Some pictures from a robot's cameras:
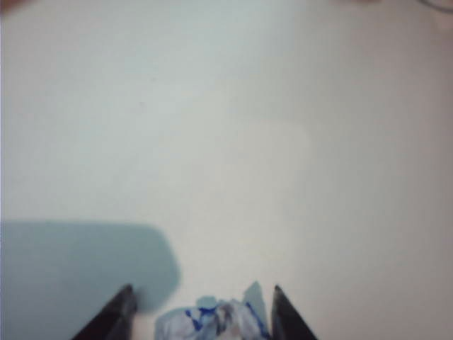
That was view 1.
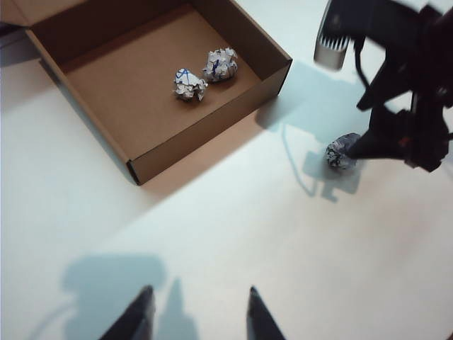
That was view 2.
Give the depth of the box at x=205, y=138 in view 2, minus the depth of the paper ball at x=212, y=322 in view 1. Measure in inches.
9.7 inches.

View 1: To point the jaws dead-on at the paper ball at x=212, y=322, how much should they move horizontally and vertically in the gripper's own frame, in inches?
Right 0.1 inches and down 0.7 inches.

